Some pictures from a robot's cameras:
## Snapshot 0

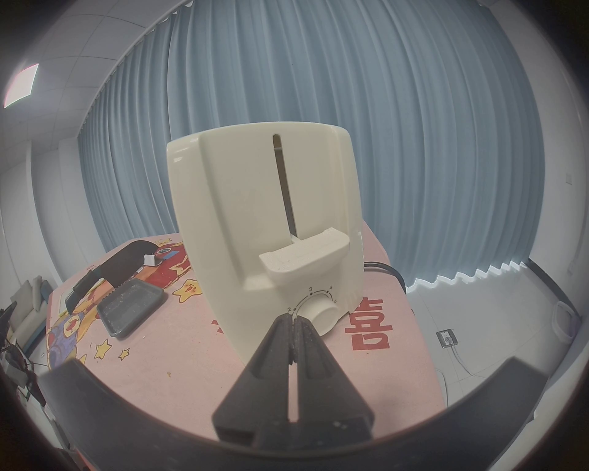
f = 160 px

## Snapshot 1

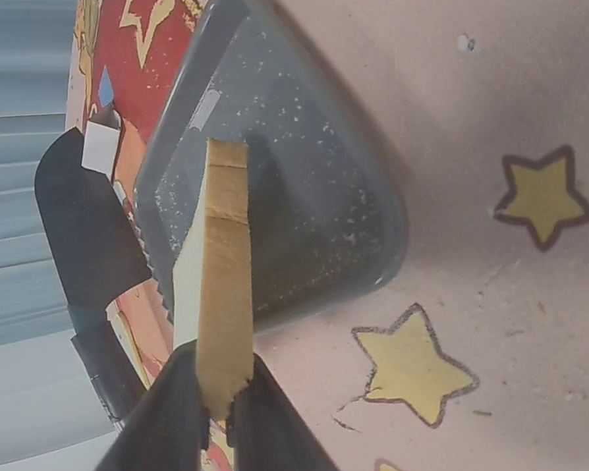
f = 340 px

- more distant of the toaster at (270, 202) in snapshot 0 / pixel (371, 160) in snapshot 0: Pixel (371, 160) in snapshot 0
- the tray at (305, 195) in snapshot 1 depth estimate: 10 cm
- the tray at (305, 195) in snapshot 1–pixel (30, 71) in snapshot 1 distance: 107 cm
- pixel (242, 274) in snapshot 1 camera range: 10 cm
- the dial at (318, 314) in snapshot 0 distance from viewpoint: 9 cm
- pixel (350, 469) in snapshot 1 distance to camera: 12 cm
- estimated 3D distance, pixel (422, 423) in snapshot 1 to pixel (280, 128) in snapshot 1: 10 cm
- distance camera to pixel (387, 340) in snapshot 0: 11 cm
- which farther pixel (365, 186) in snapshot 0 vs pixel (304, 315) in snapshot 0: Pixel (365, 186) in snapshot 0
